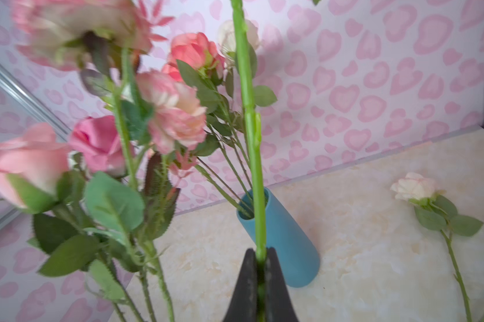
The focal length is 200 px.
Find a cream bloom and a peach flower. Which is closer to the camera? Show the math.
Cream bloom: at (412, 187), depth ≈ 40.3 cm
Peach flower: at (177, 122), depth ≈ 15.2 cm
Comparison: 15.2 < 40.3
Closer: peach flower
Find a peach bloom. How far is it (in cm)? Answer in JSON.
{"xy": [32, 156], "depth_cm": 15.1}
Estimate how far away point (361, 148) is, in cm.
58.7
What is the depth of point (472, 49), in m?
0.417
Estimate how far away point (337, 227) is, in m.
0.464
